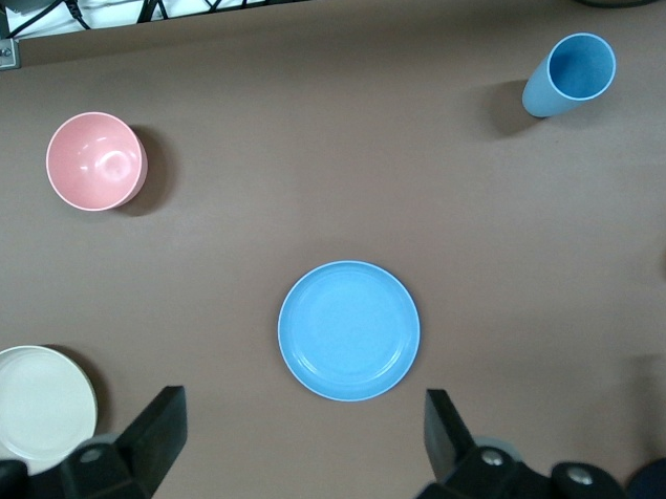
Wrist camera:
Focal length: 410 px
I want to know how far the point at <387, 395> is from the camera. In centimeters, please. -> 58.8 cm
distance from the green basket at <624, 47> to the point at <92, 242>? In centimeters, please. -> no green basket visible
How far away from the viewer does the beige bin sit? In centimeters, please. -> no beige bin visible
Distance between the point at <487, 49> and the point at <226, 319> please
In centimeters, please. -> 54.6 cm
